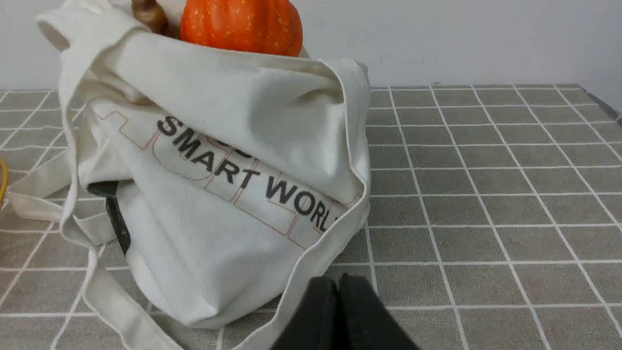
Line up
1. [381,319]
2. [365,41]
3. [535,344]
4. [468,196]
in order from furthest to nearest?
[365,41] > [468,196] > [535,344] > [381,319]

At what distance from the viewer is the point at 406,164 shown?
43.1 cm

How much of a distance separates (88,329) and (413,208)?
236mm

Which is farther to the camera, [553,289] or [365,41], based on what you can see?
[365,41]

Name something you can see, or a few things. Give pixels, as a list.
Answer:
- bag (223, 198)

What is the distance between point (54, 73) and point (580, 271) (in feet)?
1.844

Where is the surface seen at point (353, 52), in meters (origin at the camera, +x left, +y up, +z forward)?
(-0.047, 0.135, 0.552)

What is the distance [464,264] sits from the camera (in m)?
0.327

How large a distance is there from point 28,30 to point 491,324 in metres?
0.542

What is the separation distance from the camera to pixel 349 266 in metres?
0.333

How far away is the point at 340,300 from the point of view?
10.0 cm

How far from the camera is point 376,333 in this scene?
0.086 metres

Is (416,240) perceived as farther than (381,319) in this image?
Yes

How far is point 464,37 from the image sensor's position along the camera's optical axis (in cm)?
52.5

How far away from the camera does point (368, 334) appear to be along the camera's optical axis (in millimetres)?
86

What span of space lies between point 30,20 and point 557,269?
1.825 ft

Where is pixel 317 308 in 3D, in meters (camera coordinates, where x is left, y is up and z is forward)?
(-0.001, -0.026, 0.096)

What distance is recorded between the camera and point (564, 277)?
12.27 inches
